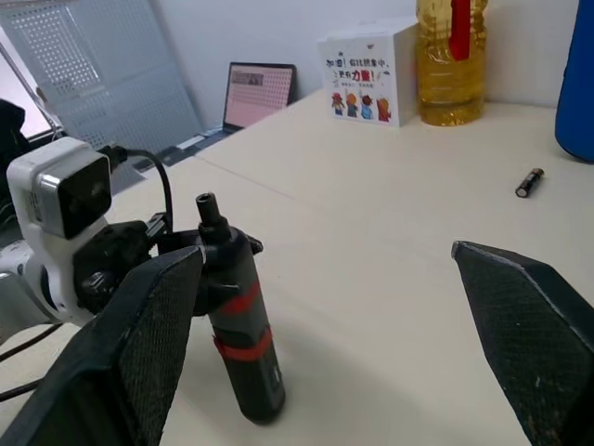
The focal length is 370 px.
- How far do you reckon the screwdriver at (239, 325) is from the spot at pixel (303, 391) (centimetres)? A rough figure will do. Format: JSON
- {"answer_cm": 10}
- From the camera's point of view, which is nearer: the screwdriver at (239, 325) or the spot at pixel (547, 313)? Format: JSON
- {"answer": "spot at pixel (547, 313)"}
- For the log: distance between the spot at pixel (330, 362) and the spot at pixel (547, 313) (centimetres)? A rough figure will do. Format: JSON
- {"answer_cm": 24}
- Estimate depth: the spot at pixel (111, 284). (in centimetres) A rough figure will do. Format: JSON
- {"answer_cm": 21}
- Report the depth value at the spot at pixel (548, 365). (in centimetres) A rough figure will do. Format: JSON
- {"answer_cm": 6}
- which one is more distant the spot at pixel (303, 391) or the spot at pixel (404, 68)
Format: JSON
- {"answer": "spot at pixel (404, 68)"}
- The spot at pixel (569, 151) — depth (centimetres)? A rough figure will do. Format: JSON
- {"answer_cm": 42}
